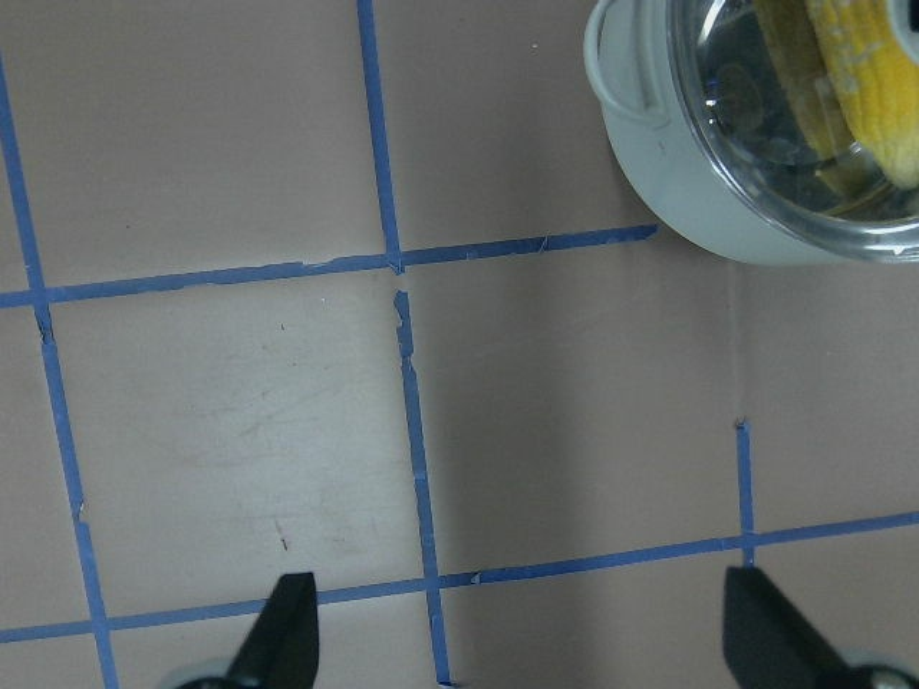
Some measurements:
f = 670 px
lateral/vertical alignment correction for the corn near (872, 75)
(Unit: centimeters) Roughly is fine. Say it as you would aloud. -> Right by twenty-two centimetres / up by nineteen centimetres
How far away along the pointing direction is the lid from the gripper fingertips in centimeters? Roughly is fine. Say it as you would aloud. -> Twenty-eight centimetres
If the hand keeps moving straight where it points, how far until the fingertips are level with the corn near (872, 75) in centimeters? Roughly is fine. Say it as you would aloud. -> Twenty-four centimetres
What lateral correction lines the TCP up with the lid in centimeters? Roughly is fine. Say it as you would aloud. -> Right by twenty centimetres
